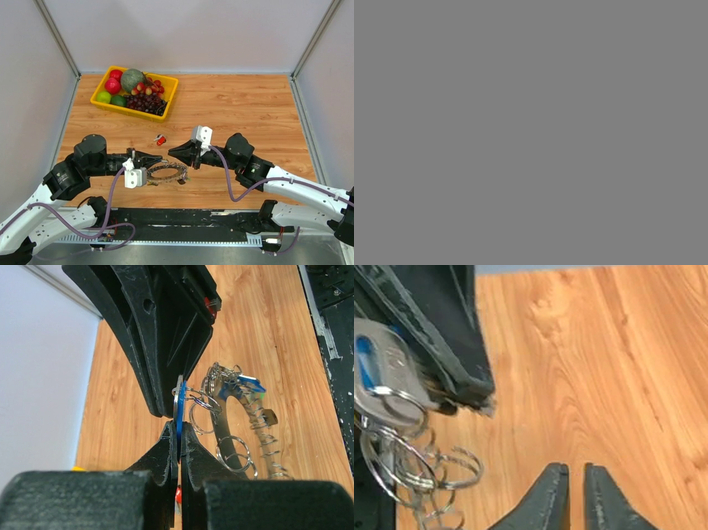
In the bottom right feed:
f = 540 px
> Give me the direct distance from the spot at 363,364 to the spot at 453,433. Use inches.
16.1 inches.
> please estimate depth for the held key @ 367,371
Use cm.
11.8 centimetres.
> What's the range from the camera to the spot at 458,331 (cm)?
14.5 centimetres.
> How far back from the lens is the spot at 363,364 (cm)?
11.9 centimetres.
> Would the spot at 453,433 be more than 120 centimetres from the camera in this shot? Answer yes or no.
No.
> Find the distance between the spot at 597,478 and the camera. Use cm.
12.3 centimetres.
